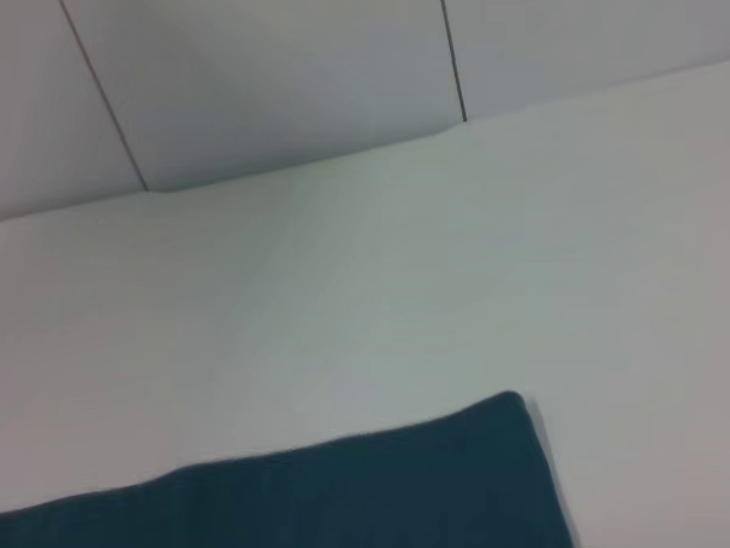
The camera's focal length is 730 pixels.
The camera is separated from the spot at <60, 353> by 620 mm.
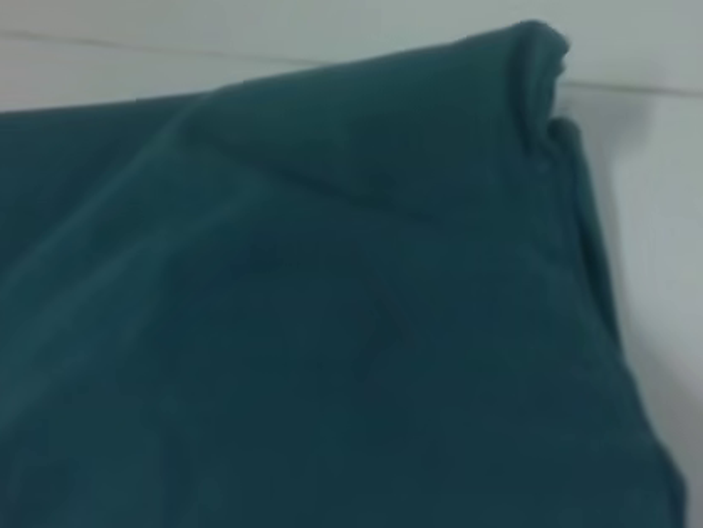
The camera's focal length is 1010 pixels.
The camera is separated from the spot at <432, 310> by 274 mm.
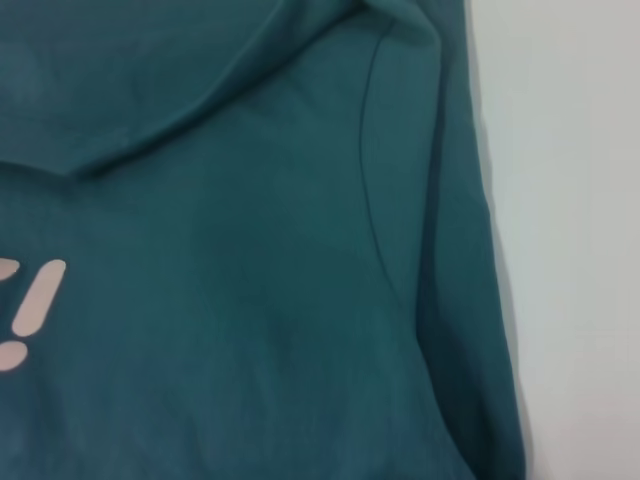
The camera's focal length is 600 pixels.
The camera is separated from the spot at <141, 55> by 303 mm.
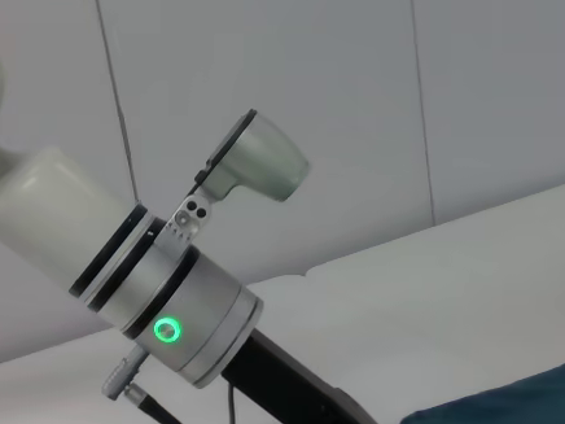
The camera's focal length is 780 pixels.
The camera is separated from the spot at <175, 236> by 431 mm.
